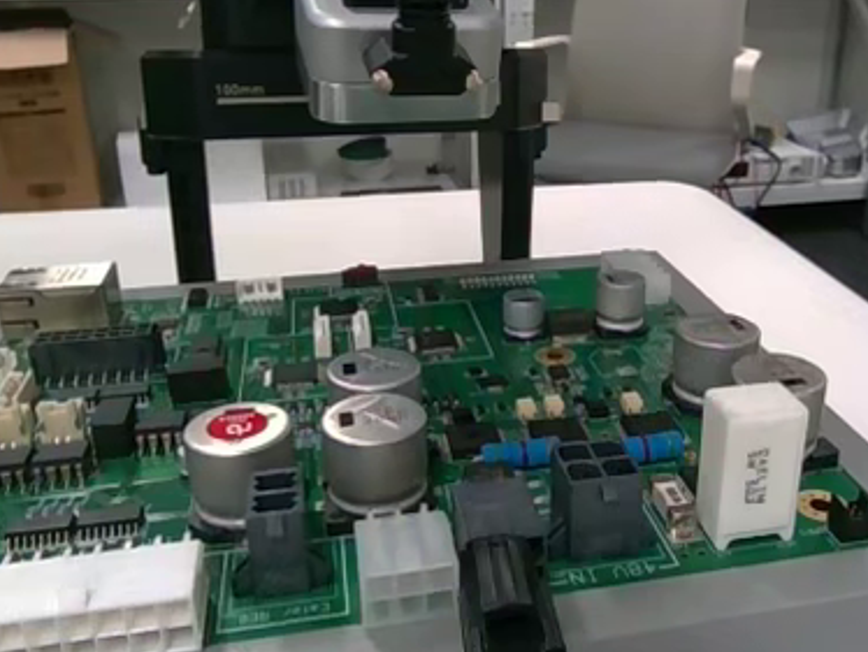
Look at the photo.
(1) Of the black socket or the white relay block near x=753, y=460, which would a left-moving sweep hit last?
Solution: the black socket
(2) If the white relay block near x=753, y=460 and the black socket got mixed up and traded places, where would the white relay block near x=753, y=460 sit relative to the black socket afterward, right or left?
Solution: left
